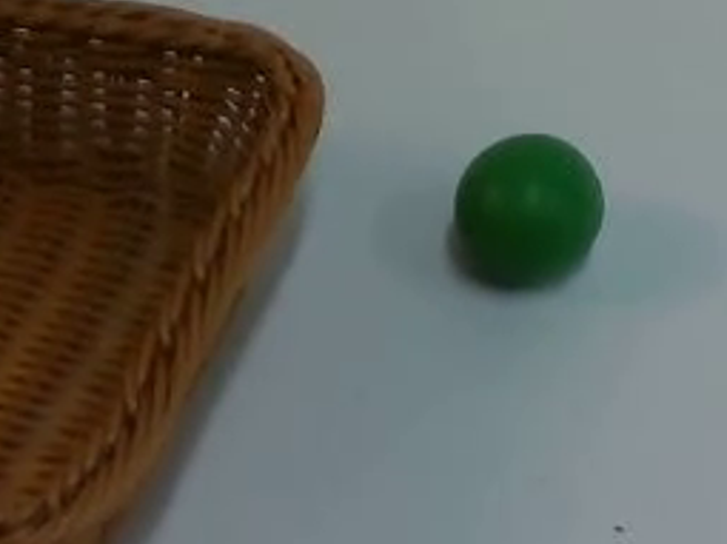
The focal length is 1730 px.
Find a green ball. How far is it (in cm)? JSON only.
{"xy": [528, 195], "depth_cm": 49.6}
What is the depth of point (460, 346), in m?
0.506
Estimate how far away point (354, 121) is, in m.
0.578
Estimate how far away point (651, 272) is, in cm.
51.7
